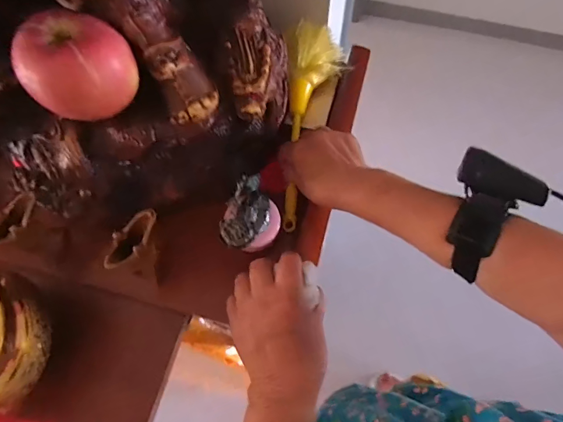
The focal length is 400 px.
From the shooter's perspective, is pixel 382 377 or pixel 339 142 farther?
pixel 382 377

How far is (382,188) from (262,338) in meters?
0.17

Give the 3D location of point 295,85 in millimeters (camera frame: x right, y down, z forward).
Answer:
(19, -160, 496)

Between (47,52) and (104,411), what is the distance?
0.40m

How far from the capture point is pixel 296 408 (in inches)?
12.70

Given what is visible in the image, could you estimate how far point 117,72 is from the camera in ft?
0.99

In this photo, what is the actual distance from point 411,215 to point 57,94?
0.29 m

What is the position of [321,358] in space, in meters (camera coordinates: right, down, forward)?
(0.036, 0.128, 0.350)

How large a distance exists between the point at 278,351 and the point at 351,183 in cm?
16.0

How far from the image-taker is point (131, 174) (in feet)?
1.34

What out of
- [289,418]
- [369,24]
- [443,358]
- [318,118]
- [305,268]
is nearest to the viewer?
[289,418]

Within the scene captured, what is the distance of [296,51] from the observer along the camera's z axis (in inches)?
19.41

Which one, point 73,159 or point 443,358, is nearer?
point 73,159

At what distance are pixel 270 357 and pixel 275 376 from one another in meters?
0.01

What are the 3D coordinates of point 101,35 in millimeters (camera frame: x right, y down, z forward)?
(-133, -131, 293)

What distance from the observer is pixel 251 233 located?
0.37 m

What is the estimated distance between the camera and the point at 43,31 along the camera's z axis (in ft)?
0.94

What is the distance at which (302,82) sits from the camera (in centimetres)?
49.8

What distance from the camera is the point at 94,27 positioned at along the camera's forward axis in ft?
0.95

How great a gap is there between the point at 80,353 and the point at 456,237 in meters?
0.44

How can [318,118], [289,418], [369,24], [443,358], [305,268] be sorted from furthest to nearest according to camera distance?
[369,24] → [443,358] → [318,118] → [305,268] → [289,418]

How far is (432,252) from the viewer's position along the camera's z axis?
0.34 metres

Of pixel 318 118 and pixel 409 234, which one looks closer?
pixel 409 234
